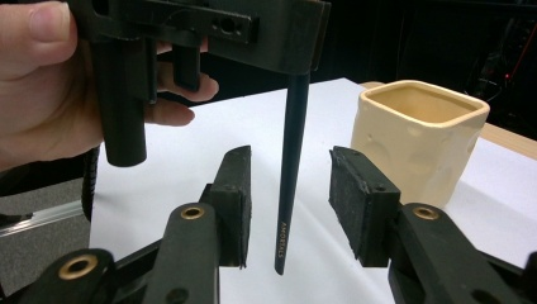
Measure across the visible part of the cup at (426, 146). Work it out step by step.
Real size ~ 9.7 cm
Endpoints: (355, 122), (468, 160)
Size in pixels = sqrt((468 - 355)**2 + (160 - 122)**2) = 119 px
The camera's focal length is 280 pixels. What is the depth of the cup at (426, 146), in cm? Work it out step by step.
Distance from the camera = focal length * real size / size in pixels = 280 * 9.7 / 119 = 22.8 cm
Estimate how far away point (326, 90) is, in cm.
56.1
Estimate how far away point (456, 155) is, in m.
0.217
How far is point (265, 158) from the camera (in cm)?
35.6
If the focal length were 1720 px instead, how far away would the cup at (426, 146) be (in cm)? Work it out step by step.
Distance from the camera = focal length * real size / size in pixels = 1720 * 9.7 / 119 = 140.2 cm
